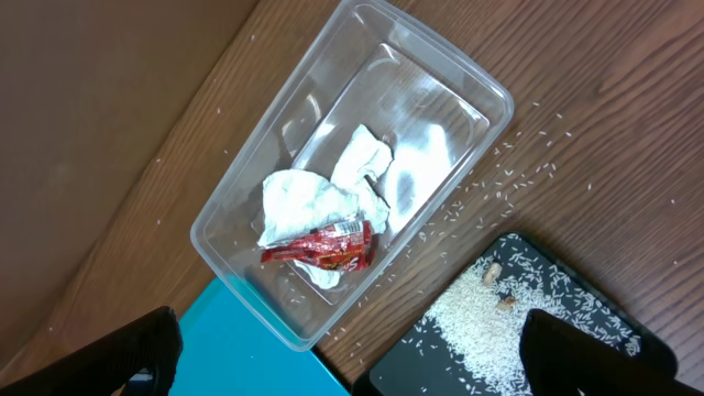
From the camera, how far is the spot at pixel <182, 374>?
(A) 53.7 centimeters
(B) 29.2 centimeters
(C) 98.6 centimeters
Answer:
(A)
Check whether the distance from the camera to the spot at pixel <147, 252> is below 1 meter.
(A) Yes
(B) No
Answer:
(A)
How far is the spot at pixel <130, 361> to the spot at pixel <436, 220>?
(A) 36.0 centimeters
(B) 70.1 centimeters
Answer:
(A)
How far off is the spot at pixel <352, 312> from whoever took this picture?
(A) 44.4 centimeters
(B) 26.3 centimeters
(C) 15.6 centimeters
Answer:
(A)
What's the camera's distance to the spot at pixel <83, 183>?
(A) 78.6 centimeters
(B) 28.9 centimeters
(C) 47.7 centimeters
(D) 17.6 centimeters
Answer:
(C)
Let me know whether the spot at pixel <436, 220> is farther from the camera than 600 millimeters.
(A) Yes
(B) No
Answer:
(B)
